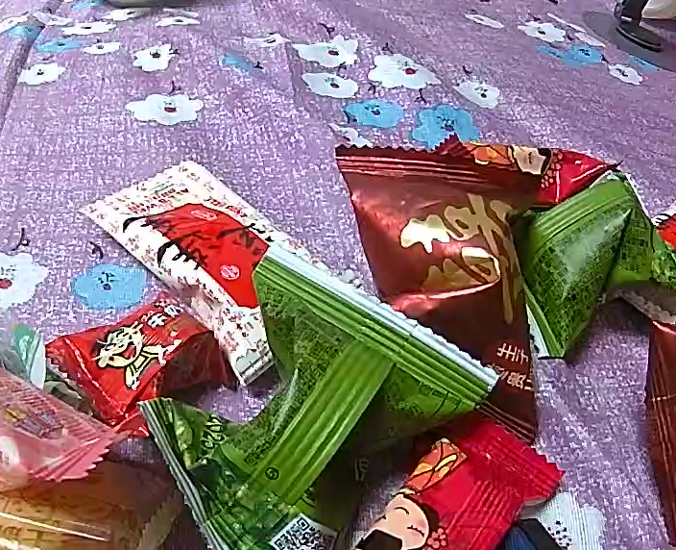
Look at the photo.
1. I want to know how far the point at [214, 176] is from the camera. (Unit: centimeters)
About 18.1 centimeters.
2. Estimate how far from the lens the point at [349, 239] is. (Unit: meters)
About 0.167 meters from the camera.
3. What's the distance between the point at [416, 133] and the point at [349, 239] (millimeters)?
The distance is about 64 millimeters.
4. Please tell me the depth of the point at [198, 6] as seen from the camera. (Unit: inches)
Maybe 11.2 inches.
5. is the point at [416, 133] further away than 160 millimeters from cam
yep
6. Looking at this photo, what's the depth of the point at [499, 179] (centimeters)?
The depth is 14.6 centimeters.
